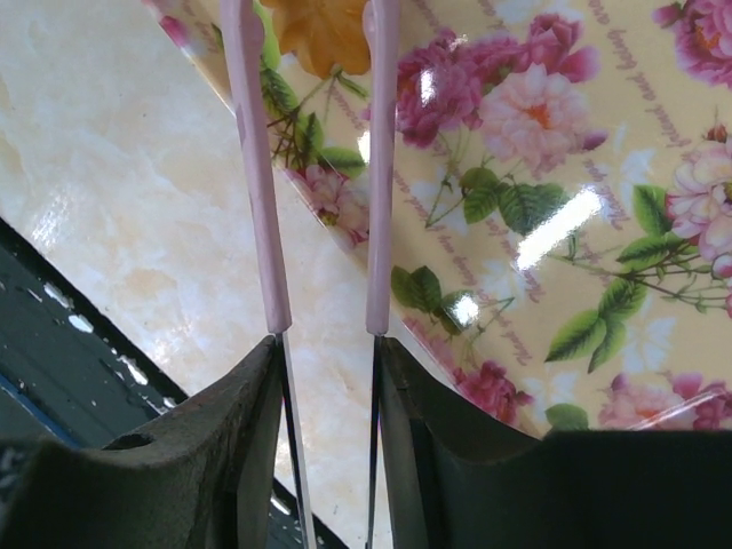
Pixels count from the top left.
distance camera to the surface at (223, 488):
67 mm
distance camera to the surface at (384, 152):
160 mm
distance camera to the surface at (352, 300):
194 mm
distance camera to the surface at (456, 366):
181 mm
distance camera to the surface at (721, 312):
169 mm
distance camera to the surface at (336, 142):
170 mm
